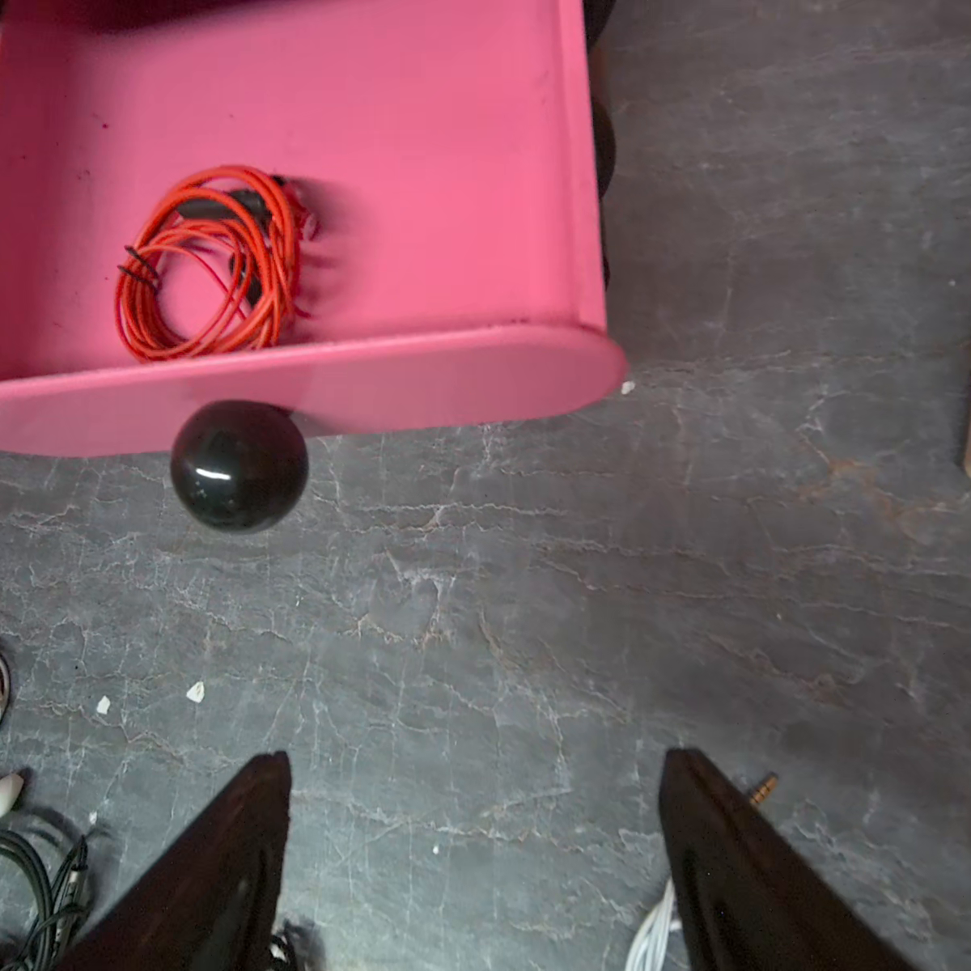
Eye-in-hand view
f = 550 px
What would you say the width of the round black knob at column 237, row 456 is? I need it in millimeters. Maybe 29 millimeters.
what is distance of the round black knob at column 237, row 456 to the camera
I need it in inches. 4.7 inches from the camera.
